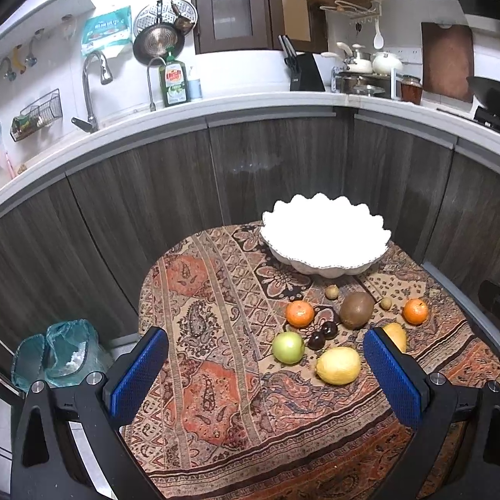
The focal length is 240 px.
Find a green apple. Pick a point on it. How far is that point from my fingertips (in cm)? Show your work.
Where the fingertips would meet: pixel (265, 323), depth ≈ 13.1 cm
Green apple: pixel (288, 347), depth ≈ 31.4 cm
Forward = object depth - fingertip depth = 31.4 - 13.1 = 18.3 cm
Right of the fingertips ≈ 3.2 cm
Down from the fingertips ≈ 8.5 cm
Total distance = sqrt(forward^2 + right^2 + down^2) = sqrt(18.3^2 + 3.2^2 + 8.5^2) = 20.4 cm
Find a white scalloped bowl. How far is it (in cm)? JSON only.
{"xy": [326, 246], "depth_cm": 53.1}
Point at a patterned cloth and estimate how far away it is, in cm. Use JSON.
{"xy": [211, 392], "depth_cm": 29.6}
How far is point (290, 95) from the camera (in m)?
0.517
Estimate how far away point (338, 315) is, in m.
0.395
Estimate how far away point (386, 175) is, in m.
0.580
